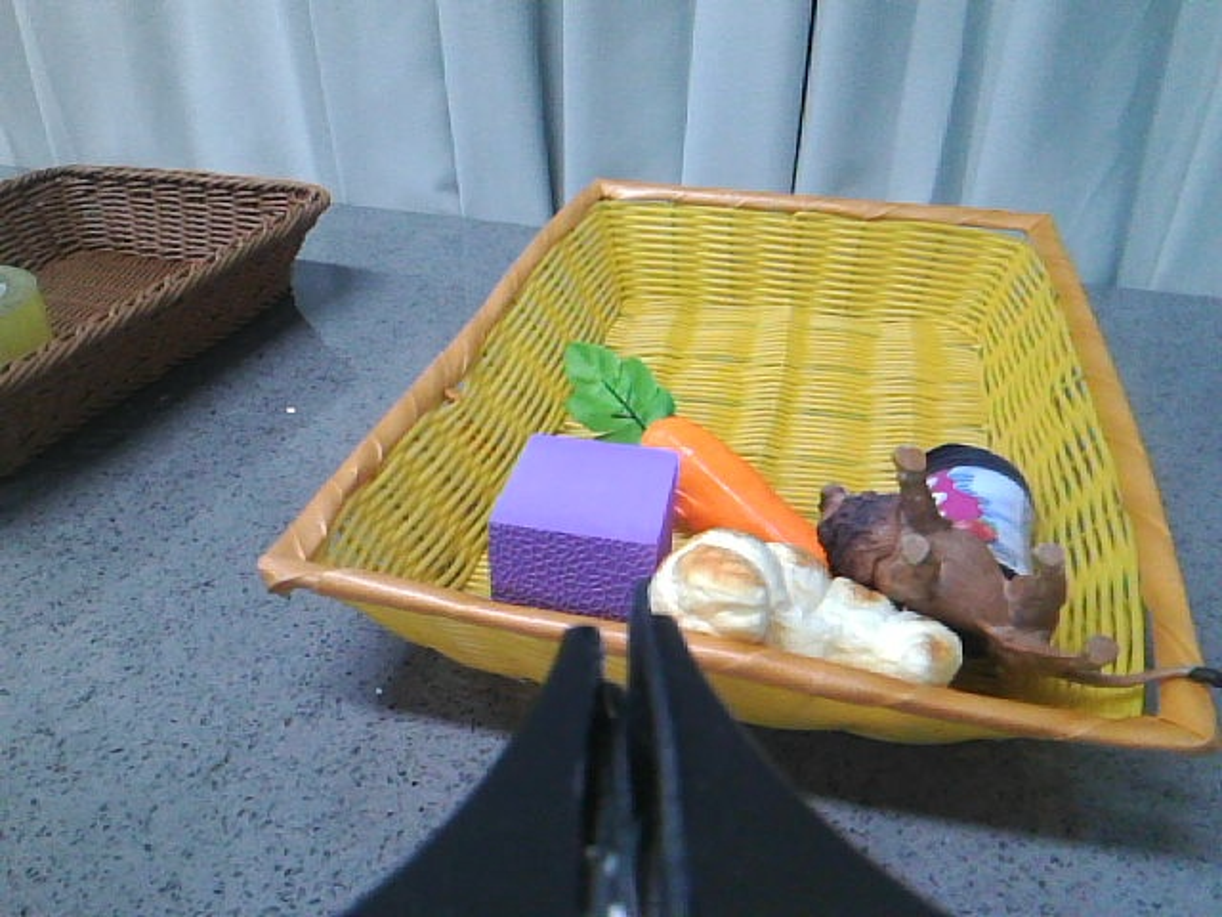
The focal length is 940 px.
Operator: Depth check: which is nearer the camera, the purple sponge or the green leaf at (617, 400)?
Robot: purple sponge
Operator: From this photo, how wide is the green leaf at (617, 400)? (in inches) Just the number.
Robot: 2.1
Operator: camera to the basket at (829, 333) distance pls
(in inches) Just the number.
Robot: 23.1
